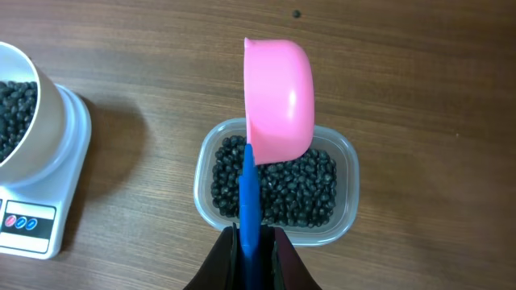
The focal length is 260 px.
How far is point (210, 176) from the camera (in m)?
0.28
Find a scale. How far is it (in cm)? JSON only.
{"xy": [35, 198], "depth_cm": 31.7}
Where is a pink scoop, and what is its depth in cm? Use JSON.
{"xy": [278, 84], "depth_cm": 12.6}
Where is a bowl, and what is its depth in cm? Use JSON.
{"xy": [305, 237], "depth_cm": 24.4}
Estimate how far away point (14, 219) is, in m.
0.32
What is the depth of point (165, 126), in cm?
35.6
